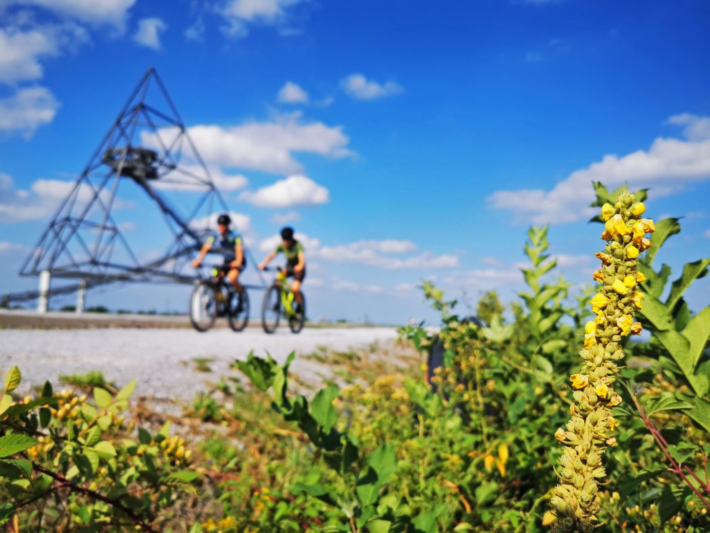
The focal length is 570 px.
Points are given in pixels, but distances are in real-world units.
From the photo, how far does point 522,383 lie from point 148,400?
2.85 m

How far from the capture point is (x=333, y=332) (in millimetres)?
14133

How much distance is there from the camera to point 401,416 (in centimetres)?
457

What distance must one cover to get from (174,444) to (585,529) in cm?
180

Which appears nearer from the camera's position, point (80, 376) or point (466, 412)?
point (466, 412)

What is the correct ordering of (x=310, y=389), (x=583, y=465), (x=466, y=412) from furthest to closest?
(x=310, y=389)
(x=466, y=412)
(x=583, y=465)

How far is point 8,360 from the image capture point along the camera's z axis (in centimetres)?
481

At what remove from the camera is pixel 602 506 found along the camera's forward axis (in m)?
2.07

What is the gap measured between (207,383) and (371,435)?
233 centimetres

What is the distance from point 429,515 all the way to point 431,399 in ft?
3.79

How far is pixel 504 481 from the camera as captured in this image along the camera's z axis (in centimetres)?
270

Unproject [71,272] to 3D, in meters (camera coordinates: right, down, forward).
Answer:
(-11.38, 0.26, 22.84)

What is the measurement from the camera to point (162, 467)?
7.67 feet

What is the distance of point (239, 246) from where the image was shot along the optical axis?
1266 cm

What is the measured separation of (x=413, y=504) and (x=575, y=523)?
6.16 ft

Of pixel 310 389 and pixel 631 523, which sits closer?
pixel 631 523

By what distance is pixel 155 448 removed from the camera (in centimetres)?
210

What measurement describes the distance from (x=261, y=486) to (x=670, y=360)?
238cm

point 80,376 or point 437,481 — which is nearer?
point 437,481

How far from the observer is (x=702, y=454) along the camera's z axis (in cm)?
170

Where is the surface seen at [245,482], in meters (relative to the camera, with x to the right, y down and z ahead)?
(-0.52, 1.03, 2.72)

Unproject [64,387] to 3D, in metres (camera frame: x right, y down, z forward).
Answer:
(-2.08, 0.86, 4.07)

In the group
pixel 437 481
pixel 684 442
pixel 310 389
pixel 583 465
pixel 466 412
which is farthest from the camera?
pixel 310 389
